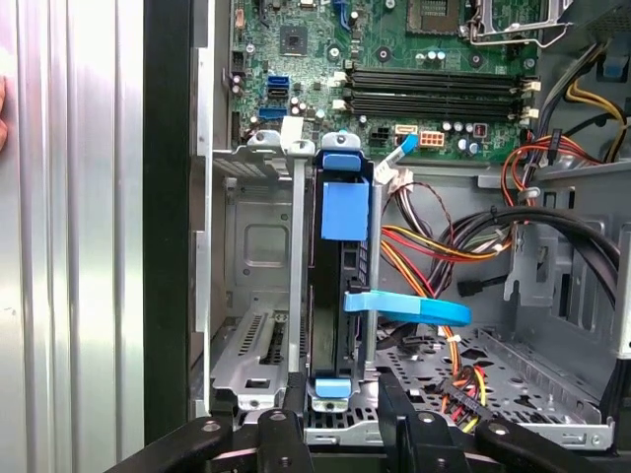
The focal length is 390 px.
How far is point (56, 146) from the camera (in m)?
0.327
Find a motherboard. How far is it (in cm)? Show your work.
Position in the image: (382, 71)
Opposite edges: (230, 70), (532, 84)
Apparent span = sqrt((532 - 230)^2 + (84 - 70)^2) = 302 px
Physical span: about 23.3 cm
Distance = focal length * physical span / apparent span = 390 * 23.3 / 302 = 30.1 cm
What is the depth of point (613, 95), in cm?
32.6
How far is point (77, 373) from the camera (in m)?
0.345
